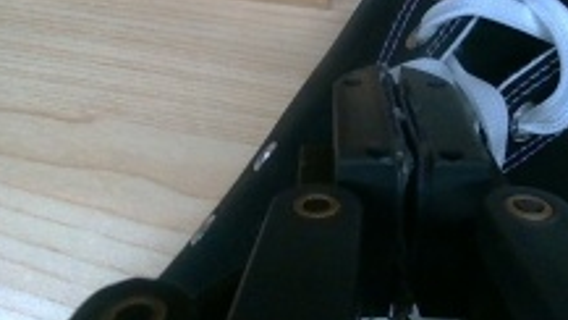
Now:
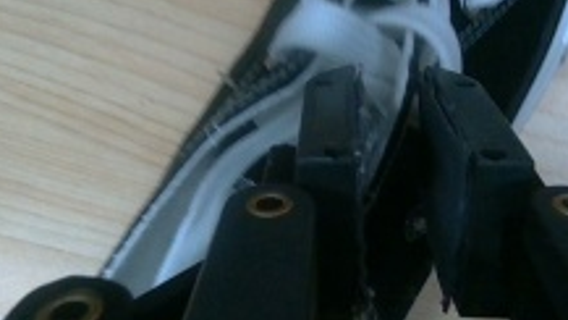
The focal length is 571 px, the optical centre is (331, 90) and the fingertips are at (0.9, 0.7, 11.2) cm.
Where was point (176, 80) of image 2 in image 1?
[14, 275]
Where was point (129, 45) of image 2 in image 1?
out of view
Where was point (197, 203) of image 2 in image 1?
out of view
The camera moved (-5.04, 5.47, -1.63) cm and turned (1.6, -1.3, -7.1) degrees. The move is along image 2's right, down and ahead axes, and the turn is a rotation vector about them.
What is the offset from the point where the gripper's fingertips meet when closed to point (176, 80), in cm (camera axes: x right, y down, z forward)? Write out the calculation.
Same point in image 1: (14, 275)
Lens distortion: small
Without the rotation = (14, 275) rotated by (-1.6, 1.3, 7.1) degrees = (7, 250)
Parallax in y = 250 − 80 = 170 px
Pixels from centre = 250 − 90 = 160 px
Depth = (focal length × move down − pixels from centre × move ahead) / parallax = (571 × 5.47 − 160 × (-1.63)) / 170 = (3123.37 − (-260.8)) / 170 = 3384.17 / 170 = 19.9 cm
Right of the camera = (x − centre x) × depth / focal length = (176 − 331) × 19.9 / 571 = -5.4 cm
Down from the camera = (y − centre y) × depth / focal length = (80 − 90) × 19.9 / 571 = -0.3 cm
From the fingertips = (right, down, depth) − fingertips = (-5.4, -0.3, 19.9) − (0.9, 0.7, 11.2) = (-6.3, -1.0, 8.7) cm
Is that point where the fingertips would close? no
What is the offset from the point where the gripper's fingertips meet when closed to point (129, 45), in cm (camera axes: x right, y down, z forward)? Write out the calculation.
Same point in image 1: out of view, so can't triangulate
Depth ≈ 20.2 cm
Right of the camera = (x − centre x) × depth / focal length = (129 − 331) × 20.2 / 571 = -7.1 cm
Down from the camera = (y − centre y) × depth / focal length = (45 − 90) × 20.2 / 571 = -1.6 cm
From the fingertips = (right, down, depth) − fingertips = (-7.1, -1.6, 20.2) − (0.9, 0.7, 11.2) = (-8.0, -2.3, 9.0) cm
Is that point where the fingertips would close? no
